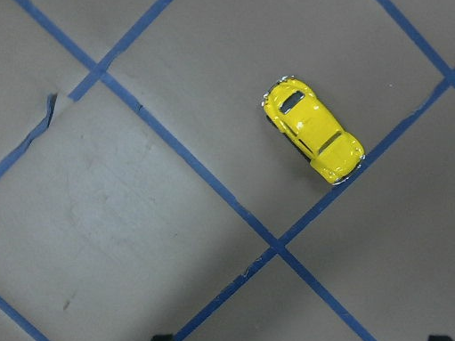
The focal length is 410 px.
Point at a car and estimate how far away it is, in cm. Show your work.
Location: (332, 150)
Edges: (272, 85), (352, 172)
Size in pixels = sqrt((352 - 272)^2 + (172 - 85)^2) = 118 px
Physical size: about 10.7 cm
Distance from the camera = focal length * physical size / size in pixels = 410 * 10.7 / 118 = 37.2 cm
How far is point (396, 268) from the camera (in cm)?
40.7
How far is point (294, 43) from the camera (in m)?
0.373
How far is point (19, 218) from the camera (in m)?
0.391
